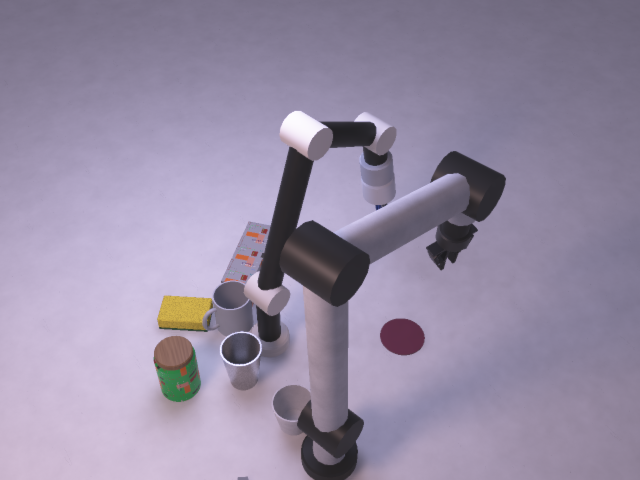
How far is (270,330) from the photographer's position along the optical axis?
5.101 feet

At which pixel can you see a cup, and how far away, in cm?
[240,354], 154.9 cm

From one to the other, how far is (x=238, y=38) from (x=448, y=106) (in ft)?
2.62

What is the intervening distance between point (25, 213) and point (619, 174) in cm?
164.1

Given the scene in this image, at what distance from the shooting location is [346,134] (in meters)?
1.38

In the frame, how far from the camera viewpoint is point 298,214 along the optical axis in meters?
1.39

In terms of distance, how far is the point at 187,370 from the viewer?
144.9 cm

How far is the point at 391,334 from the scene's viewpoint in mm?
1641

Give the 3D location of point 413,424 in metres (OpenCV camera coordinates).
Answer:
(0.193, 0.380, 1.487)

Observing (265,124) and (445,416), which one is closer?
(445,416)

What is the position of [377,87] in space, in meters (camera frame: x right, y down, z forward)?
(0.186, -0.495, 2.338)

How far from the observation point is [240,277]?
1.66m

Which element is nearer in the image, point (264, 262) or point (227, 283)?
point (264, 262)

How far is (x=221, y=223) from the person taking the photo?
6.208 feet

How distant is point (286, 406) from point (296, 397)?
3.1cm

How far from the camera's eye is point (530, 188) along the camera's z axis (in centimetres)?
200.2

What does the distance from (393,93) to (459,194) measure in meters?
1.26

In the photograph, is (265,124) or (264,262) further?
(265,124)
